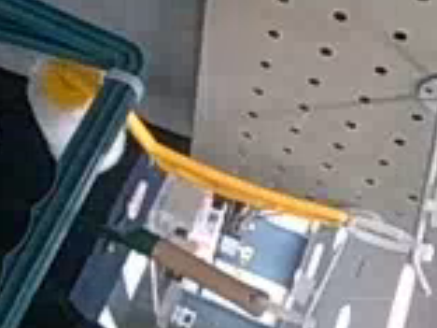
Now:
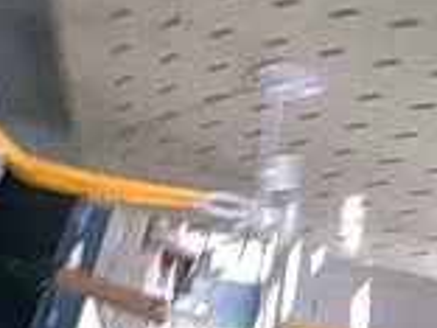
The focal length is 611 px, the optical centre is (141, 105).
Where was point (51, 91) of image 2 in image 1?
[173, 55]
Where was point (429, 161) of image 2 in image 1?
out of view
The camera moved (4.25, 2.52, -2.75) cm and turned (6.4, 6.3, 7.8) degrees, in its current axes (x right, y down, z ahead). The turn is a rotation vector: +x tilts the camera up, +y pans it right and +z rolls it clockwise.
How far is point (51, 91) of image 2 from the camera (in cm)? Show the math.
In image 1: (173, 55)
Lens distortion: small
With the camera's turn undone = (173, 55) rotated by (-6.4, -6.3, -7.8) degrees = (103, 124)
Parallax in x = 103 - 51 = 52 px
Pixels from centre = 103 - 141 = -38 px
Depth = (focal length * move right - pixels from centre * move ahead) / parallax = (611 * 4.25 - (-38) * (-2.75)) / 52 = (2596.75 - 104.5) / 52 = 2492.25 / 52 = 47.9 cm
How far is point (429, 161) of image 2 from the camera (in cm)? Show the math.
In image 1: out of view, so can't triangulate
Depth ~ 37.1 cm
